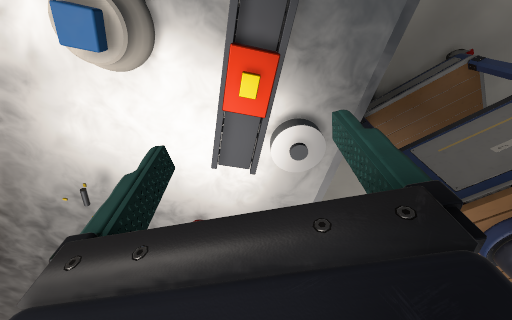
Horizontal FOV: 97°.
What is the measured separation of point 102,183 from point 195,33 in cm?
40.5

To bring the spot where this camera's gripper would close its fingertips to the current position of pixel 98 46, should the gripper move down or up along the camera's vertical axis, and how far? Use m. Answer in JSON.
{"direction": "up", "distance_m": 0.137}

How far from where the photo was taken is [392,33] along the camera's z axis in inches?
14.62

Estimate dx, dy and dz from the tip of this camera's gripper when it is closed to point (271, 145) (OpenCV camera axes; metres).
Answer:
(0.036, -0.017, 0.299)

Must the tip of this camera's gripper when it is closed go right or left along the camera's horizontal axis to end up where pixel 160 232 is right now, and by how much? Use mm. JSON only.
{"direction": "left", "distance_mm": 24}

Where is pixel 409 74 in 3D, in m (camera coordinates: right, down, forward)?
(0.836, -0.466, 1.235)

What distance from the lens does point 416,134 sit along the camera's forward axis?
49.63 inches

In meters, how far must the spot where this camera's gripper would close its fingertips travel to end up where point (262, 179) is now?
0.388

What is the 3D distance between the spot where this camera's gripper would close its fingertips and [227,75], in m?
0.253

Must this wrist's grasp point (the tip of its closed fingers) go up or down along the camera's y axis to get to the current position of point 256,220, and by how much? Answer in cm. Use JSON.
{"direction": "down", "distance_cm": 2.9}

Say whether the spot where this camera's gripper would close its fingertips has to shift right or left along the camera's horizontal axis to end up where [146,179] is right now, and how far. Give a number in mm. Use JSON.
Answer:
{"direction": "left", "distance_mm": 55}

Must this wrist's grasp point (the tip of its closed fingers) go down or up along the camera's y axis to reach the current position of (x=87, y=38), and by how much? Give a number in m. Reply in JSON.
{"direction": "up", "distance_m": 0.144}

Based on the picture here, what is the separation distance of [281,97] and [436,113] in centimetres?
118.8

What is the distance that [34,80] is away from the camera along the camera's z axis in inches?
15.79

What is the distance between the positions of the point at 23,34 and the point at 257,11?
375mm

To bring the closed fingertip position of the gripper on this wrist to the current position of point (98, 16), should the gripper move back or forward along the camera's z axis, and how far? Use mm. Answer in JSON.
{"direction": "forward", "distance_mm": 135}

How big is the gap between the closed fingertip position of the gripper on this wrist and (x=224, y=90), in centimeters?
25.8

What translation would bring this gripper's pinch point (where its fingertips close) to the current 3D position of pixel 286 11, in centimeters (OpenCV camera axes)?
(5.1, -21.1, 18.9)

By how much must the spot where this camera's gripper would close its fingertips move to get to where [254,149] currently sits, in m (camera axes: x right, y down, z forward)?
(0.002, -0.010, 0.337)

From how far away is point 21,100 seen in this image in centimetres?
42.0
